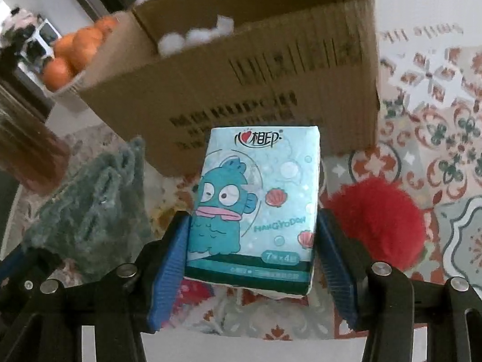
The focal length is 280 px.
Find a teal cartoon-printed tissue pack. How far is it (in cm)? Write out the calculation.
Position in the image: (253, 212)
Edge pixels: (195, 199), (317, 212)
Size in the image = √((317 − 195)² + (212 − 199)²) = 123 px
True size ≈ 5.0 cm
Distance = focal length × true size ÷ size in the image = 280 × 5.0 ÷ 123 = 11.4 cm
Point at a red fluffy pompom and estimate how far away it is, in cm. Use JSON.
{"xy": [379, 221], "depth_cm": 15.3}
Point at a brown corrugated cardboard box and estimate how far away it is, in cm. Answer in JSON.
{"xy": [248, 76], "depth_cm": 17.7}
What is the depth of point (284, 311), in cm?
19.6
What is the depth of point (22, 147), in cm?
34.1
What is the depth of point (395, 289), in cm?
6.4
